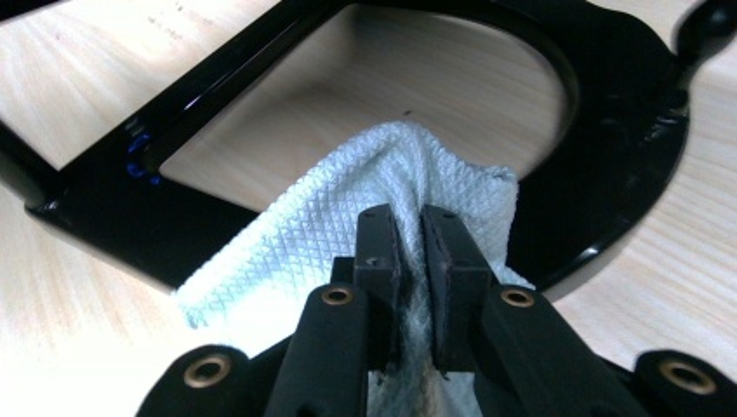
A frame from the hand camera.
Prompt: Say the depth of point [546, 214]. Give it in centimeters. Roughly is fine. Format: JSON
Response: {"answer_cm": 12}

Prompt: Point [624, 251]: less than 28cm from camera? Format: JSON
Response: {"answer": true}

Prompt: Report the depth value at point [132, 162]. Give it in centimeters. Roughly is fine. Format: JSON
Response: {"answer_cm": 17}

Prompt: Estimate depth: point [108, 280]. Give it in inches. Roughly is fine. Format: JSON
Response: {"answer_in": 6}

